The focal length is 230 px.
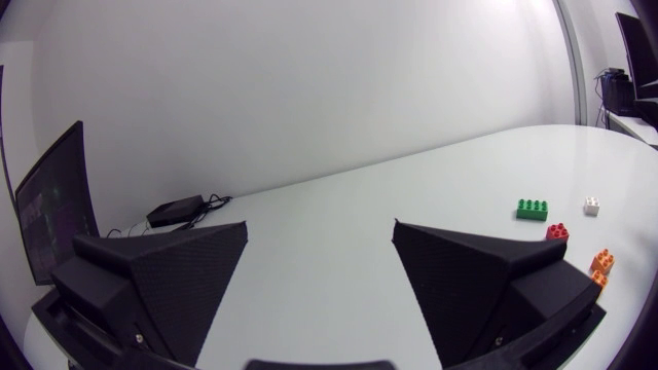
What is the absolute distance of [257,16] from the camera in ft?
2.140

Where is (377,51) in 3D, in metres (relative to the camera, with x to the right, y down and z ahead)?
(0.197, -0.380, 0.687)

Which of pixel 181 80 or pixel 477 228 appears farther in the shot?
pixel 181 80

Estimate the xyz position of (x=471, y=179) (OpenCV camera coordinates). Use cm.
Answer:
(36.6, 2.9, 47.2)

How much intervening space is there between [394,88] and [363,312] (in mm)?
679

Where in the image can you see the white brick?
(591, 207)

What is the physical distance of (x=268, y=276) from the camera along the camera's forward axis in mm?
363

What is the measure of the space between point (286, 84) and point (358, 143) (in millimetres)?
309

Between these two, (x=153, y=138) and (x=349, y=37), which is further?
(x=153, y=138)

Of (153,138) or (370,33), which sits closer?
(370,33)

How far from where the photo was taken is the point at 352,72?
2.329 ft

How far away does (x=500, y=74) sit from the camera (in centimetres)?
67.8

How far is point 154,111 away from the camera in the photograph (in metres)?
0.746

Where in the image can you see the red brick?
(557, 233)

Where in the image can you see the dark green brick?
(532,210)

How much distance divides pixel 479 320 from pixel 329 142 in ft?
2.449

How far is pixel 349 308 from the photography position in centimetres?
25.9

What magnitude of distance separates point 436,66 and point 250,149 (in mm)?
721

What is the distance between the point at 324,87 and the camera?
2.385 feet

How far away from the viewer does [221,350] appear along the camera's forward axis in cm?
21.6
